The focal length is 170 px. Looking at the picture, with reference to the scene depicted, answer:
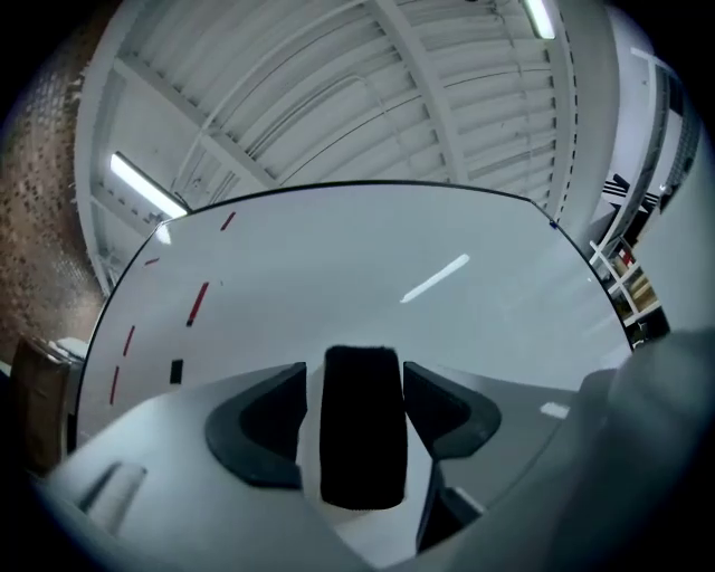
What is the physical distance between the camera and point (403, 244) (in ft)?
0.763

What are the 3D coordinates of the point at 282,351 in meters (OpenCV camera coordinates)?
(-0.070, 0.064, 0.145)

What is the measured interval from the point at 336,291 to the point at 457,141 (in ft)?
5.374

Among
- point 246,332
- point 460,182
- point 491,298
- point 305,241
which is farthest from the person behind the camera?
point 460,182

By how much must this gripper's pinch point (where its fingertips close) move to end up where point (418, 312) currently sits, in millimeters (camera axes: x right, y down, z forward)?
(57, -23, 61)

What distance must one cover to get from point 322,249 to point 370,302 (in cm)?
10.2

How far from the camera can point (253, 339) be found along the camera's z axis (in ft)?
0.492

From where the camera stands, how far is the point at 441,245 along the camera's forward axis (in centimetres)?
23.4

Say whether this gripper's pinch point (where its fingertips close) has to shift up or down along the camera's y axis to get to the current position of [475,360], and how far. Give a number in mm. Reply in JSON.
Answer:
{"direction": "down", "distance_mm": 21}

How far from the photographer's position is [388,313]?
0.559ft

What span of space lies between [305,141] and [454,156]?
1.252 m

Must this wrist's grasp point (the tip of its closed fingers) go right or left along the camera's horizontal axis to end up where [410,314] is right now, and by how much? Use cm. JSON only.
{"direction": "right", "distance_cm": 4.8}

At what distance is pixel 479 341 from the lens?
147mm

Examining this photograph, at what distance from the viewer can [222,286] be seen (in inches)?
7.42

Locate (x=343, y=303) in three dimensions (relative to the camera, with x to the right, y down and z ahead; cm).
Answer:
(-1.4, 2.1, 17.8)

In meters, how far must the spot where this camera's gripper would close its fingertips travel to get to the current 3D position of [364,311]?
0.067

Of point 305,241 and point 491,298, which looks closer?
point 491,298

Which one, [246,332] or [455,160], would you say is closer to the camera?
[246,332]

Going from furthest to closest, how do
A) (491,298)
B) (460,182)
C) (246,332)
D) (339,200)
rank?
(460,182) > (339,200) > (491,298) > (246,332)

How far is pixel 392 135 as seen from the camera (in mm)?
1130

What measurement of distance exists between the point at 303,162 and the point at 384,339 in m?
1.665

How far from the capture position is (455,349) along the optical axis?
0.145 meters

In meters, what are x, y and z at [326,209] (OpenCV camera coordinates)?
(-0.055, -0.136, 0.290)

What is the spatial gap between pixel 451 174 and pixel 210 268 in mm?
1900

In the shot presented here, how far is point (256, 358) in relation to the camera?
5.46 inches

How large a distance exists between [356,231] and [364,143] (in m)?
1.452
